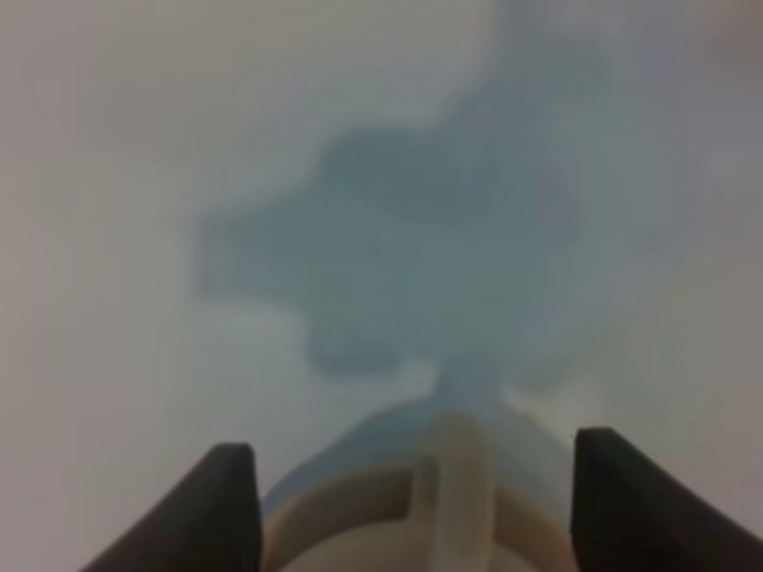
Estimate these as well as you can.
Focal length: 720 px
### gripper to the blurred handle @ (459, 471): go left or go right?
Confirmed: right.

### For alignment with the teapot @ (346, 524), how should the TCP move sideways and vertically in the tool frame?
Move 1 cm left and 6 cm down.

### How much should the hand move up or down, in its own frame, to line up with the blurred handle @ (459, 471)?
5 cm down in the wrist view.

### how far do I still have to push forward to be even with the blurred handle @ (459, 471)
About 7 cm.

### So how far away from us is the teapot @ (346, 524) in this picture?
Close to 20 cm.

